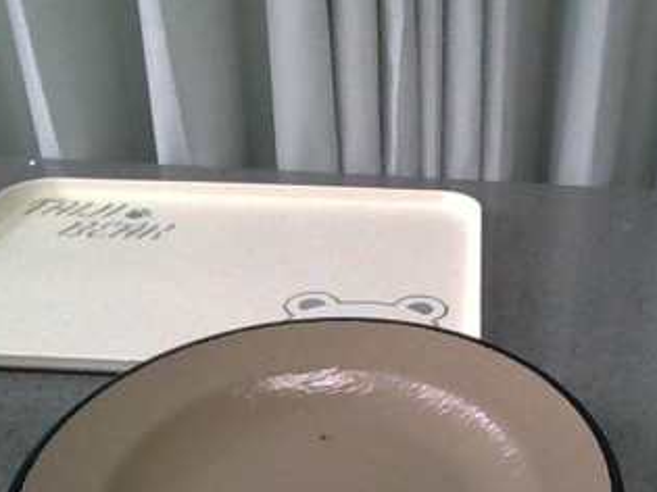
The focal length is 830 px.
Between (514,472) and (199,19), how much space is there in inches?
20.38

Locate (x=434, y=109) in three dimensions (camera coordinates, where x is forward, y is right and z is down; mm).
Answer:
(709, 90, -114)

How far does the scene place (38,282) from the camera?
1.858 feet

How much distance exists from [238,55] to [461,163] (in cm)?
21.3

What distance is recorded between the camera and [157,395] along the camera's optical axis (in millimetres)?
365

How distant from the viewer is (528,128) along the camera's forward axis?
28.09 inches

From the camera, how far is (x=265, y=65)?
74.4 centimetres

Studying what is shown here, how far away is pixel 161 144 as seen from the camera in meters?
0.776

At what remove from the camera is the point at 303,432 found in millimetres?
371

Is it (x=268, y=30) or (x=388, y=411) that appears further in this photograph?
(x=268, y=30)

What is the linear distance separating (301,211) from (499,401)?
13.27 inches

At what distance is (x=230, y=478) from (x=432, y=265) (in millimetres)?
257

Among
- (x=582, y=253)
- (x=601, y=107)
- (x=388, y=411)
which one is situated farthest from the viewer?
(x=601, y=107)

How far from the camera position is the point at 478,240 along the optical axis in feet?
1.902

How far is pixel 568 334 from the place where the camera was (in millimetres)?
482

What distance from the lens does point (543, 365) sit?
452 millimetres

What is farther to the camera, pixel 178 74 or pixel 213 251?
pixel 178 74

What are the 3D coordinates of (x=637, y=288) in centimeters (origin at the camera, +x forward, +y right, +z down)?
(53.5, 20.5, 2.8)

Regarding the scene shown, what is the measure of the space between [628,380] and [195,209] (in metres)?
0.371

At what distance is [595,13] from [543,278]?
9.26 inches

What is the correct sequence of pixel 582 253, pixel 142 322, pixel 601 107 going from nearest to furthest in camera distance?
1. pixel 142 322
2. pixel 582 253
3. pixel 601 107

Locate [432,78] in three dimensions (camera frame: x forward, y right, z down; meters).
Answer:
(0.697, 0.087, -0.137)

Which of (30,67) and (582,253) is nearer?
(582,253)
